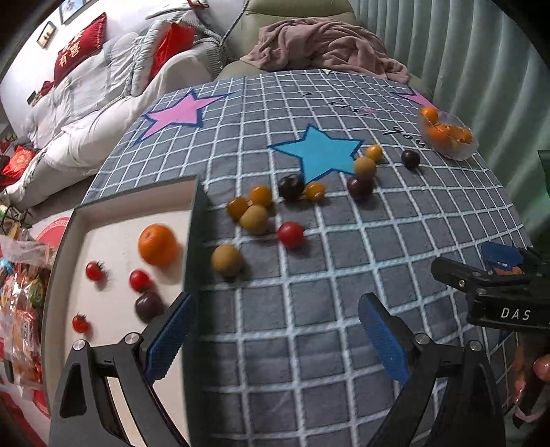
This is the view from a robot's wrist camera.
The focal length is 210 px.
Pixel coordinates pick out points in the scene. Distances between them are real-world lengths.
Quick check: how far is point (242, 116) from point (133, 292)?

31.2 centimetres or so.

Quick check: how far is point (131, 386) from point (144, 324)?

13.0 centimetres or so.

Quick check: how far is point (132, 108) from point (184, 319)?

111.3 centimetres or so.

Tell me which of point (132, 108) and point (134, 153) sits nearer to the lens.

Looks like point (134, 153).

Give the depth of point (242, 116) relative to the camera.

The depth is 31.9 centimetres.

